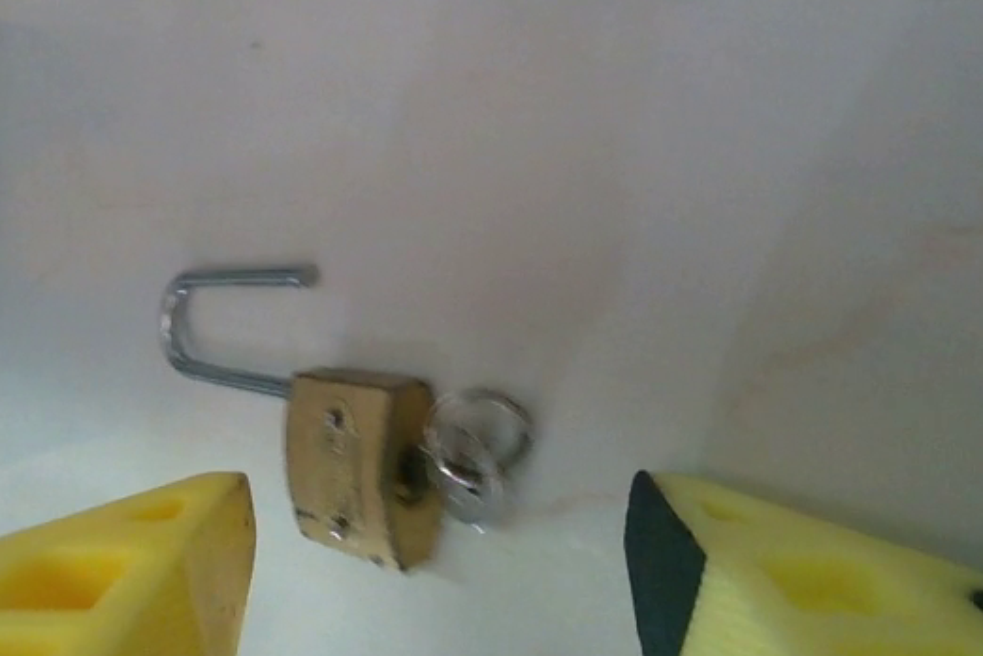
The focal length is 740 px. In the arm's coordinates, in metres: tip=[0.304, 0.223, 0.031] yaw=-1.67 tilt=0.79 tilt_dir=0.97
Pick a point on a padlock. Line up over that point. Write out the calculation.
Padlock: pixel (362, 464)
Going straight down, the gripper lands at: (536, 463)
Error right in the image ≈ -0.024 m
Error up in the image ≈ -0.003 m
Image right, in the arm's axes = (cos(yaw), sin(yaw)) = (cos(-1.67), sin(-1.67)) = (-0.099, -0.995)
Image up, in the arm's axes = (-sin(yaw), cos(yaw)) = (0.995, -0.099)
Move = error right × image right + error up × image up = -0.024 × (-0.099, -0.995) + (-0.003) × (0.995, -0.099) = (-0.001, 0.024) m
Goal = tip + move = (0.304, 0.223) + (-0.001, 0.024) = (0.303, 0.247) m
Distance to move = √((-0.001)² + 0.024²) = 0.024 m
Lined up before moving (within 0.02 m)? 0.024 ≥ 0.02, so no
